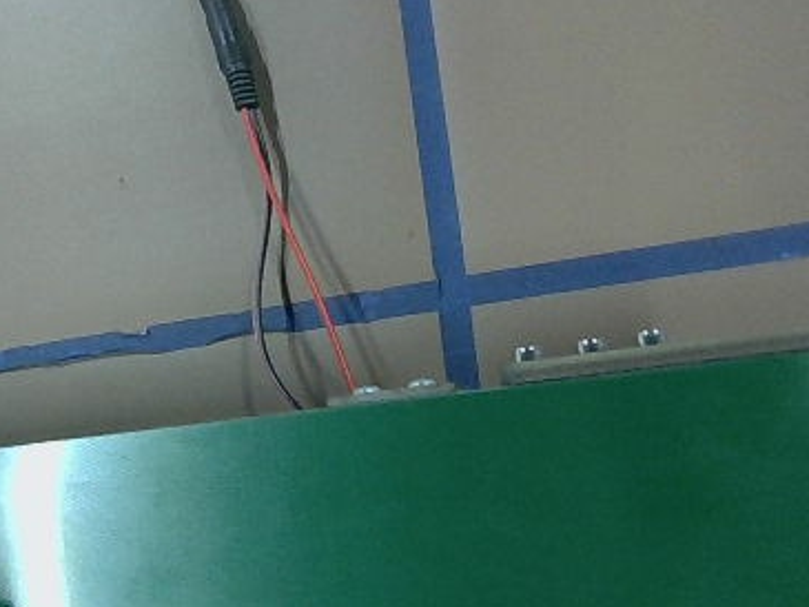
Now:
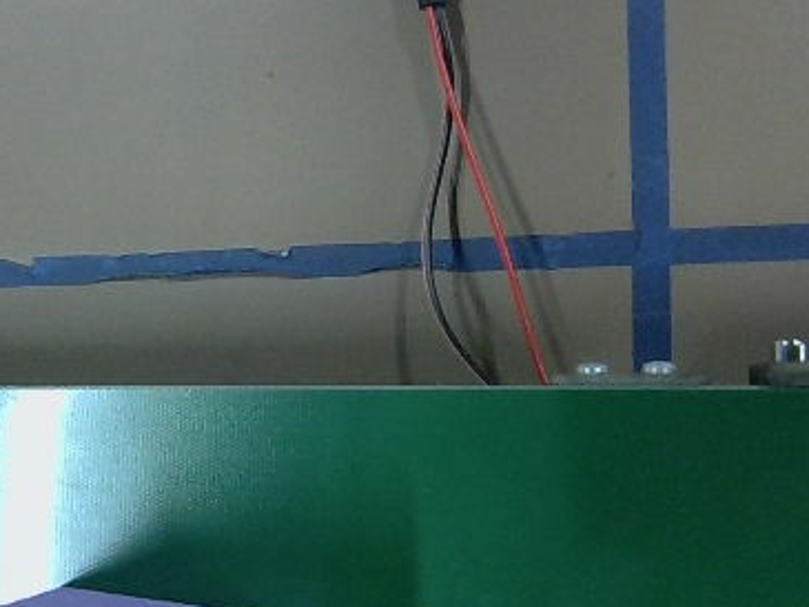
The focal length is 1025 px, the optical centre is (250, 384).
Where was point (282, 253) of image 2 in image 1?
[141, 333]
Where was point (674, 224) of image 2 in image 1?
[469, 271]
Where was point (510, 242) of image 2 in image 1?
[330, 301]
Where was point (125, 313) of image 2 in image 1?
[12, 401]
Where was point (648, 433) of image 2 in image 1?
[410, 440]
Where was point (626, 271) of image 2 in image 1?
[433, 316]
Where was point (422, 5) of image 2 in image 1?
[238, 107]
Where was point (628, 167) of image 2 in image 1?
[425, 226]
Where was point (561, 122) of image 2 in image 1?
[366, 194]
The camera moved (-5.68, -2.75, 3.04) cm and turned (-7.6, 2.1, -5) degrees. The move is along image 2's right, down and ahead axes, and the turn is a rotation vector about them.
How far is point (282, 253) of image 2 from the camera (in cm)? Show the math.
In image 1: (141, 333)
Lens distortion: small
Without the rotation = (141, 333) rotated by (7.6, -2.1, 5) degrees = (112, 183)
Shift in x = 112 − 282 = -170 px
Pixels from centre = 112 − 250 = -138 px
Depth = (focal length × move right − pixels from centre × move ahead) ÷ shift = (1025 × (-5.68) − (-138) × 3.04) ÷ (-170) = (-5822 − (-419.52)) ÷ (-170) = -5402.48 ÷ (-170) = 31.8 cm
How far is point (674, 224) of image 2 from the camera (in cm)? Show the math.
In image 1: (469, 271)
Lens distortion: small
Without the rotation = (469, 271) rotated by (7.6, -2.1, 5) degrees = (450, 150)
Shift in x = 450 − 674 = -224 px
Pixels from centre = 450 − 250 = 200 px
Depth = (focal length × move right − pixels from centre × move ahead) ÷ shift = (1025 × (-5.68) − 200 × 3.04) ÷ (-224) = (-5822 − 608) ÷ (-224) = -6430 ÷ (-224) = 28.7 cm
